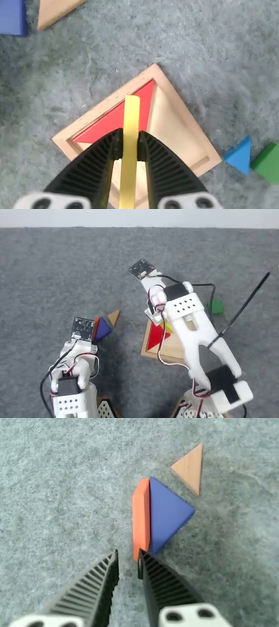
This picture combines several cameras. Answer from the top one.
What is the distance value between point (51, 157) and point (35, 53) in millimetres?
105

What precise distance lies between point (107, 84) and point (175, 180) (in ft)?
0.418

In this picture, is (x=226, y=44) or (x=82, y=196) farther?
(x=226, y=44)

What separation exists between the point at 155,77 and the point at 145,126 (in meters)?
0.051

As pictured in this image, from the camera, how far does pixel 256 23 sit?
7.32 inches

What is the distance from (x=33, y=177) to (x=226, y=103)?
0.217m

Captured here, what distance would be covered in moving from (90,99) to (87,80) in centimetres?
2.0

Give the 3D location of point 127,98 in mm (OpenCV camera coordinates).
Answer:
(-6, -2, 128)

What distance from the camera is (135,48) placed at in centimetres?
18.7

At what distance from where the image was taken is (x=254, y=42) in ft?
0.623

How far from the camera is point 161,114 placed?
0.200 metres

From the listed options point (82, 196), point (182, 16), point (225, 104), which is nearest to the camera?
point (82, 196)

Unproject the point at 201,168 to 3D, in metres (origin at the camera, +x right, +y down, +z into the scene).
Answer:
(0.067, 0.069, 0.209)

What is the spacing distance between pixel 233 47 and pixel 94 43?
0.436 ft

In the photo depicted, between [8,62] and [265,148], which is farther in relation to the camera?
[265,148]

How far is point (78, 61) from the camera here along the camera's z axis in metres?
0.190

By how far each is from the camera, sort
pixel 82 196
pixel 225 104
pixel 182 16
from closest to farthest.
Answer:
pixel 82 196, pixel 182 16, pixel 225 104

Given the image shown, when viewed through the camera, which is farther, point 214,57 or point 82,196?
point 214,57

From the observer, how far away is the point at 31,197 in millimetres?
71

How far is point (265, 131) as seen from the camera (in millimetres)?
212

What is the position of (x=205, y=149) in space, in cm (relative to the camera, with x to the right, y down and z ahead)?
(7.0, 4.9, 20.6)

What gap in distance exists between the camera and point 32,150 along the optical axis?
0.204 m

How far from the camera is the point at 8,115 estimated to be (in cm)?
19.9
